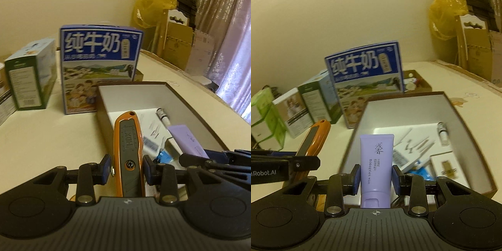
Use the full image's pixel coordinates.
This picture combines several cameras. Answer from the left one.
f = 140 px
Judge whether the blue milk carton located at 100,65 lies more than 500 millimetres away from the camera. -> No.
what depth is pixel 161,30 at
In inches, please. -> 38.8 inches.
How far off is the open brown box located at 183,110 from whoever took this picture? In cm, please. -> 42.2 centimetres.
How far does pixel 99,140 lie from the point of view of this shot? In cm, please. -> 40.1 centimetres.
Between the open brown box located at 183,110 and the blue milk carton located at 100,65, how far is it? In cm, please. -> 28.2 centimetres.
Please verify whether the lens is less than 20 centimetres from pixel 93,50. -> No.
